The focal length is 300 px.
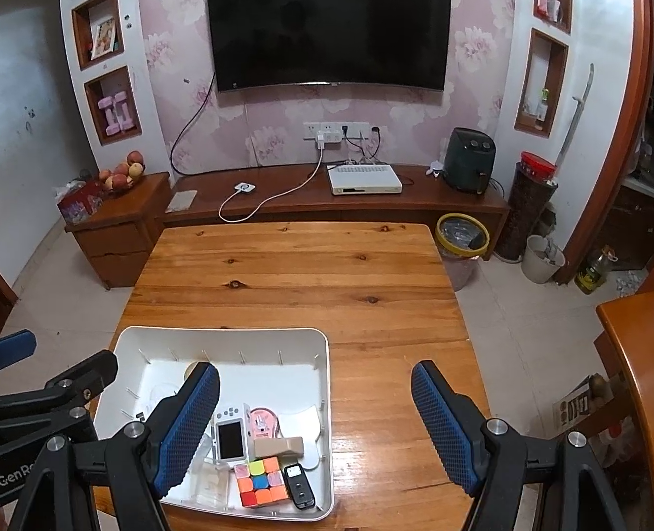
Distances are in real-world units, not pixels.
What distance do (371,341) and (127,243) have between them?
123.1 centimetres

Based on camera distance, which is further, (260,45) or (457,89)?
(457,89)

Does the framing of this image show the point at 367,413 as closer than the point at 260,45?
Yes

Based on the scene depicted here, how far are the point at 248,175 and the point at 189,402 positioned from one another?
1.507m

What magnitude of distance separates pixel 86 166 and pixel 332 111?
2.380m

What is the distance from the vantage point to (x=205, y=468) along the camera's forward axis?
30.2 centimetres

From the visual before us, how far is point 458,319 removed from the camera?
496 mm

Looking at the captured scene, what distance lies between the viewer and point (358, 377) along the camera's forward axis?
421 millimetres

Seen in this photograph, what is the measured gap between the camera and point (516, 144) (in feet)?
4.361

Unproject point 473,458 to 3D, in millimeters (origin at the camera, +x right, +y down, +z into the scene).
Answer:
(39, 50, 62)

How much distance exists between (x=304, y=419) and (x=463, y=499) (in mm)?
246

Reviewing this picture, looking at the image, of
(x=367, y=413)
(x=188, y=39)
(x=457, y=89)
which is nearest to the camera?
(x=367, y=413)

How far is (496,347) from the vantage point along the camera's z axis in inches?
45.40

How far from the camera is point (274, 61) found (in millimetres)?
1094

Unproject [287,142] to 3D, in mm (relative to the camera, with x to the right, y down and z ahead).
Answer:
(-196, -621, 1440)

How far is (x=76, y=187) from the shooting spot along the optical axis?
977 millimetres

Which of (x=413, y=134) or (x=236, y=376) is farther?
(x=413, y=134)

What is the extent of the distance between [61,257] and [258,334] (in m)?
2.179

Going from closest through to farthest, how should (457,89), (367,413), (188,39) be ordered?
(367,413) → (188,39) → (457,89)

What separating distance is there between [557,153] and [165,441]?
192.3 cm

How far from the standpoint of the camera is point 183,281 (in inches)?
21.77

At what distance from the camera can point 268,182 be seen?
1.396 m

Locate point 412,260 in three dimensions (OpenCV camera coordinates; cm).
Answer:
(17.2, -1.1, 60.1)
